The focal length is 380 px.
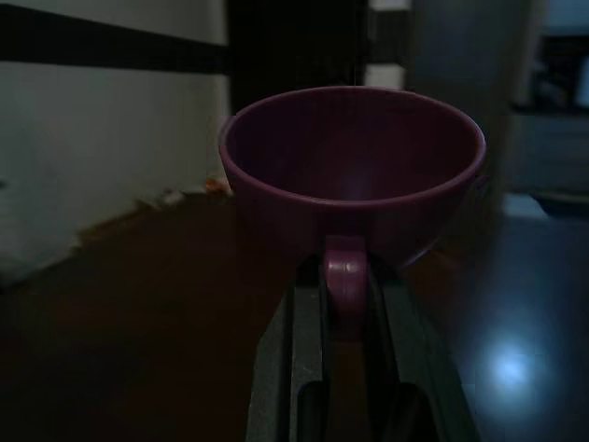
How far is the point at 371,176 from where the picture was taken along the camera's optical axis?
0.576 feet

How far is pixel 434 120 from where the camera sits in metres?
0.146

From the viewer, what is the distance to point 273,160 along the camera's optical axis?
16.7 centimetres

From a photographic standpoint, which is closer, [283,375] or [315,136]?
[283,375]

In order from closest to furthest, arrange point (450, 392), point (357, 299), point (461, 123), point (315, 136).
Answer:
point (450, 392) < point (357, 299) < point (461, 123) < point (315, 136)

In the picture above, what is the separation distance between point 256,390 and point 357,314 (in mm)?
35

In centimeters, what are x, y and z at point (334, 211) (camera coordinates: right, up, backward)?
(1.1, 0.3, -10.0)

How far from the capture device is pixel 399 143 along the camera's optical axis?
6.42 inches

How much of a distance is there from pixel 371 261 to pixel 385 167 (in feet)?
0.272

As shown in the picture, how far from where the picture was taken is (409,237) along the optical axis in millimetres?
113

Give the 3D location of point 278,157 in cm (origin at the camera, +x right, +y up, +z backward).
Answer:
(-0.7, 2.9, -16.8)

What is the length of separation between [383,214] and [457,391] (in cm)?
4.7

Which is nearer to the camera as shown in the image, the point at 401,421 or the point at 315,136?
the point at 401,421

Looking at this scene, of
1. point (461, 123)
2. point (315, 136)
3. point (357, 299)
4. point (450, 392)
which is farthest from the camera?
point (315, 136)

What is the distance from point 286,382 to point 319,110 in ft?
0.425

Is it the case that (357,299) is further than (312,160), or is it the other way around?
(312,160)

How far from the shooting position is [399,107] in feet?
0.523

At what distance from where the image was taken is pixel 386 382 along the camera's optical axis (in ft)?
0.233

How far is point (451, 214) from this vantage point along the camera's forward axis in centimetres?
11.6

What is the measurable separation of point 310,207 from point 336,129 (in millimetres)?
84

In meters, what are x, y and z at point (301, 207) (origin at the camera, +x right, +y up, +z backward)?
(0.002, 0.004, -0.103)

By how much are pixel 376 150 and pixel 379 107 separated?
0.019 meters

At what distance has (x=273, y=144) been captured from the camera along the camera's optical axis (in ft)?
0.538
